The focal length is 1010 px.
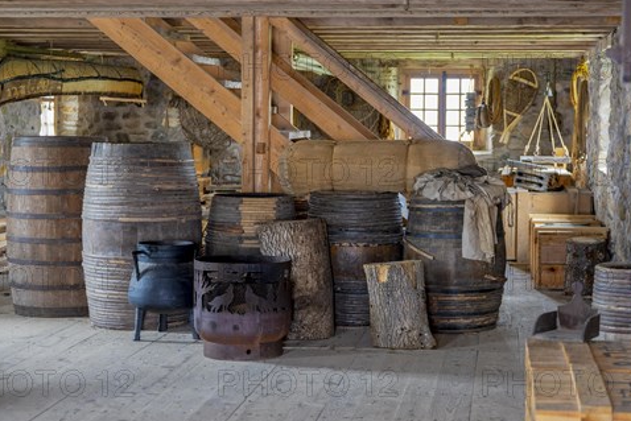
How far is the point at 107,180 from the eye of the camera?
6.82m

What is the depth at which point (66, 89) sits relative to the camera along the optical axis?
12.2 metres

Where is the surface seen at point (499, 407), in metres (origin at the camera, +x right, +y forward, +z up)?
(0.94, 5.17, -1.01)

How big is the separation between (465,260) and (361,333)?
0.88 m

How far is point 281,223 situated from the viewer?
6.54m

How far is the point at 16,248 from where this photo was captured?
738 centimetres

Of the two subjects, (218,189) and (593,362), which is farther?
(218,189)

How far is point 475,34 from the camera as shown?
994 centimetres

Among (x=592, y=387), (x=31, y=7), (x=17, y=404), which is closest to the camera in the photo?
(x=592, y=387)

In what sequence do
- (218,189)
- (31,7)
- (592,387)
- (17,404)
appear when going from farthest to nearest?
(218,189)
(31,7)
(17,404)
(592,387)

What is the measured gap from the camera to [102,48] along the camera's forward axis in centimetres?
1210

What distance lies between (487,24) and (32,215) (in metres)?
4.15

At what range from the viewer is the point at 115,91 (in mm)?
12989

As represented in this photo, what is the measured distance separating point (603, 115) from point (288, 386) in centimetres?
570

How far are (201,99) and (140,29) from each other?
77 cm

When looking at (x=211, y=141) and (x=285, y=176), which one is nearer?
(x=285, y=176)

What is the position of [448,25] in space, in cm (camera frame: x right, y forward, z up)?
(117, 890, 163)

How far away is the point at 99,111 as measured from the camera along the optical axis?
1396cm

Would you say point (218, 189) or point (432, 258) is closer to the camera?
point (432, 258)

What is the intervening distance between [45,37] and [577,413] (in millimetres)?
8804

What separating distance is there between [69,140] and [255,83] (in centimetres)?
166

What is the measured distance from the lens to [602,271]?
186 inches

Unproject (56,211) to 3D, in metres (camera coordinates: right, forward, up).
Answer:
(-1.84, 7.27, -0.01)
